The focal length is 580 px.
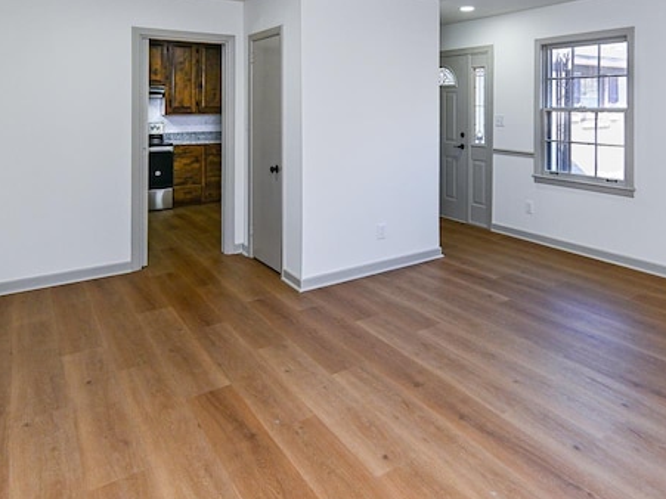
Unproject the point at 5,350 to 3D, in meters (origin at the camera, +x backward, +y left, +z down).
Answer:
(-3.67, 1.94, 0.60)

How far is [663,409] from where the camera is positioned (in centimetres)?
268

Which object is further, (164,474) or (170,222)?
(170,222)

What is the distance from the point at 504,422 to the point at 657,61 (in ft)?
12.1

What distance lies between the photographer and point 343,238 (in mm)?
4953

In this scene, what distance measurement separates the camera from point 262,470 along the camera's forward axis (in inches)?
93.5

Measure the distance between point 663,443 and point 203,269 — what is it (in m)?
4.02

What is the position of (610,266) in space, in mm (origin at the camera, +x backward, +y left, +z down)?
(-5173, -2565, 158)

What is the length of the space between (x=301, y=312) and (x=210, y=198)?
5060mm

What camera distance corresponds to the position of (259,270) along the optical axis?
5.32 m

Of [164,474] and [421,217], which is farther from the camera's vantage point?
[421,217]

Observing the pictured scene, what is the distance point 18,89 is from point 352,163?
259 cm

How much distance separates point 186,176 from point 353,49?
4.58 m

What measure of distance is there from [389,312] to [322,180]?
126 cm

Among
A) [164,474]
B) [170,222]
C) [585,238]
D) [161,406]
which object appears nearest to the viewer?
[164,474]

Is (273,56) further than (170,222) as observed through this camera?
No

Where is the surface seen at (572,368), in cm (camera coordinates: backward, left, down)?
(-316, -134, 67)

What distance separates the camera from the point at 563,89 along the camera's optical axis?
5.69 meters

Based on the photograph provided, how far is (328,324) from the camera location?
157 inches

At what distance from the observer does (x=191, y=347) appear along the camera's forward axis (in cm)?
365

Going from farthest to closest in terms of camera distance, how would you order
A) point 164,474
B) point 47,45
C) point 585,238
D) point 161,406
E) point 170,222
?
point 170,222, point 585,238, point 47,45, point 161,406, point 164,474

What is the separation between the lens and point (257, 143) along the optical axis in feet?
18.0

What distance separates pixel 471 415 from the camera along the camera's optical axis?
2724 mm
